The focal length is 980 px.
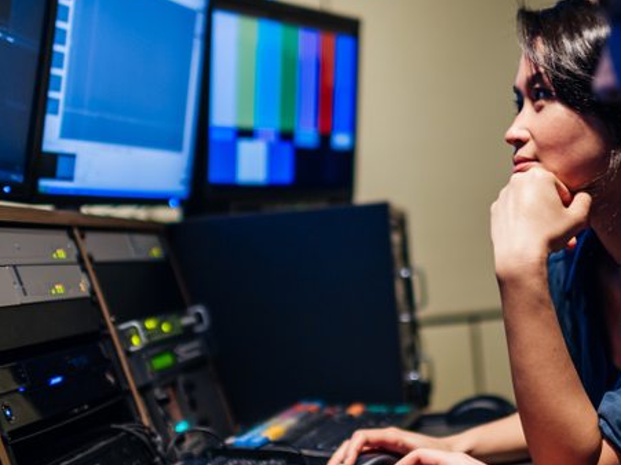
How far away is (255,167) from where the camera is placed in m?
2.20

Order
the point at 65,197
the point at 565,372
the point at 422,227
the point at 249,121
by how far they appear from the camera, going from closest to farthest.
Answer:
the point at 565,372 < the point at 65,197 < the point at 249,121 < the point at 422,227

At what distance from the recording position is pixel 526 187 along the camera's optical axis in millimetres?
1438

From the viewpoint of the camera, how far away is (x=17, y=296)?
1.25 meters

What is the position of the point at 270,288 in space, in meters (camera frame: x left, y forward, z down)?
(0.08, 1.89, 0.11)

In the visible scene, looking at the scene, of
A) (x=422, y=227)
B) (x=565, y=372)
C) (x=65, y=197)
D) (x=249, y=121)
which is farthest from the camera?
(x=422, y=227)

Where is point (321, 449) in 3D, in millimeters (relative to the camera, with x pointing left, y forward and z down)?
(-16, 1445, 324)

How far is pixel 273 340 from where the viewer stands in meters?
1.90

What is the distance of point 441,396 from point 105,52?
1799 millimetres

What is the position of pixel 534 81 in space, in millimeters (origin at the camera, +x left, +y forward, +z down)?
(-334, 1455, -224)

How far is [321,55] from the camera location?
2.34 meters

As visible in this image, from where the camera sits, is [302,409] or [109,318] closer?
[109,318]

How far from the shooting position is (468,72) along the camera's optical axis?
3.09 m

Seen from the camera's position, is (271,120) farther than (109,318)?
Yes

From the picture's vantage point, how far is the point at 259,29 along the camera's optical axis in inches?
85.9

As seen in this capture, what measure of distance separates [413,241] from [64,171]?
1.64 metres

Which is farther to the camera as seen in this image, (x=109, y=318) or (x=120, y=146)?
(x=120, y=146)

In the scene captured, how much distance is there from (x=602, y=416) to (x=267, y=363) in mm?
800

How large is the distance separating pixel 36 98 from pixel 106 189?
30 cm

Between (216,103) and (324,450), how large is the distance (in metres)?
0.92

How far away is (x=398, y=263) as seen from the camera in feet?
6.46

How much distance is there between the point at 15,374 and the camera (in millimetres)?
1184

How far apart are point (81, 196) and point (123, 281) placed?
173mm
